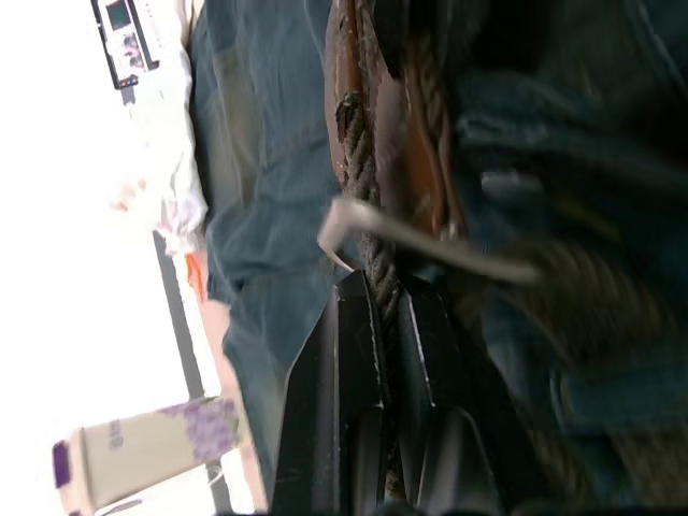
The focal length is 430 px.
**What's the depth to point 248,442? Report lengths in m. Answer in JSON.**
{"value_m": 0.440}

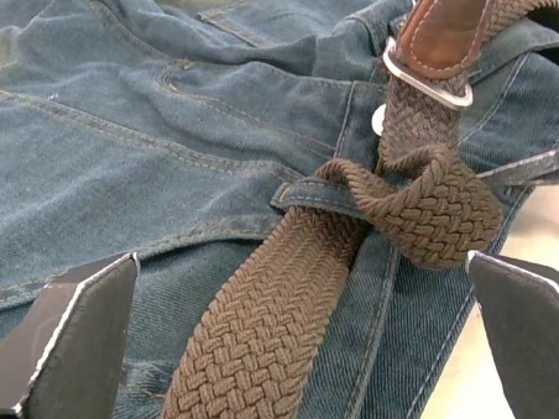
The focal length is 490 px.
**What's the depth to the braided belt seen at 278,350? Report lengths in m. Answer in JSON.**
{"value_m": 0.124}

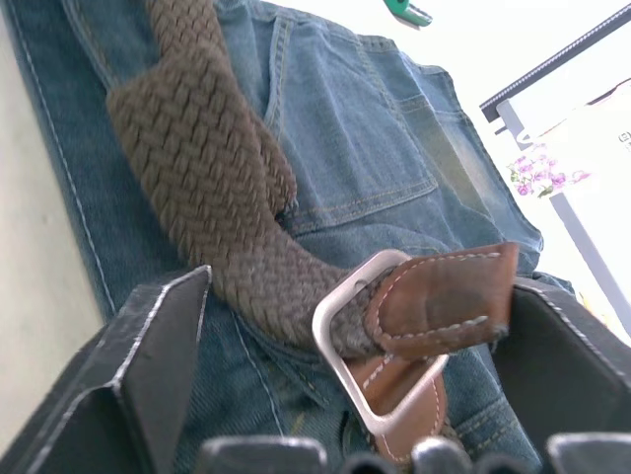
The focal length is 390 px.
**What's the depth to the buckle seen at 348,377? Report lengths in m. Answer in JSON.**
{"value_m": 0.095}

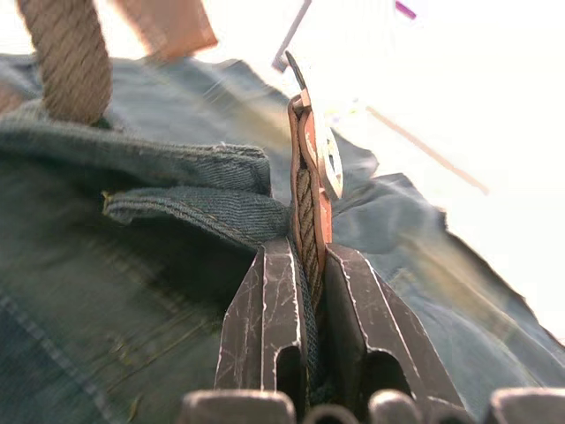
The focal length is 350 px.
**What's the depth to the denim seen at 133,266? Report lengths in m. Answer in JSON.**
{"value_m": 0.147}

